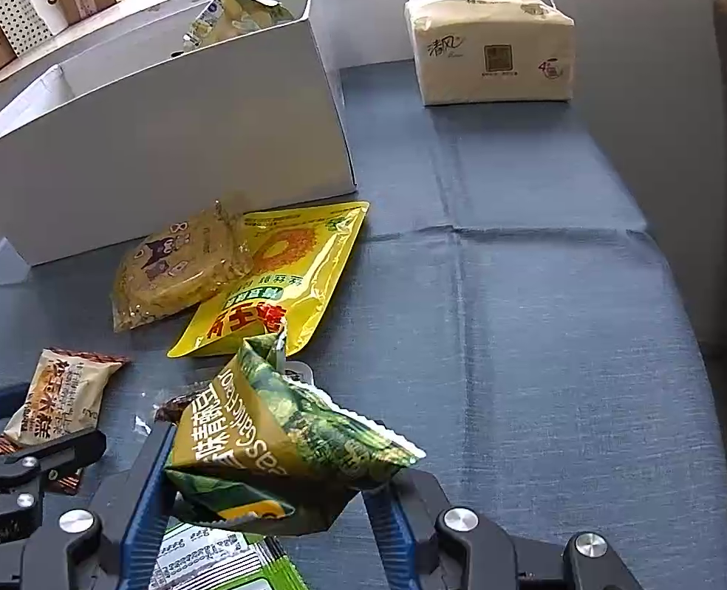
depth of pixel (95, 331) ... 24.9 centimeters.
pixel (406, 274) depth estimate ... 24.1 centimeters.
estimated depth of pixel (176, 262) ... 25.1 centimeters.
closer to camera (pixel (401, 80) vs pixel (316, 156)) ... Pixel (316, 156).
pixel (284, 115) ↔ pixel (401, 80) distance ... 20.9 centimeters.
camera-to-pixel (75, 315) distance ... 26.3 centimeters.
distance camera to pixel (284, 115) ... 24.8 centimeters.
Euclidean pixel (406, 274)–pixel (316, 156) ... 9.6 centimeters.
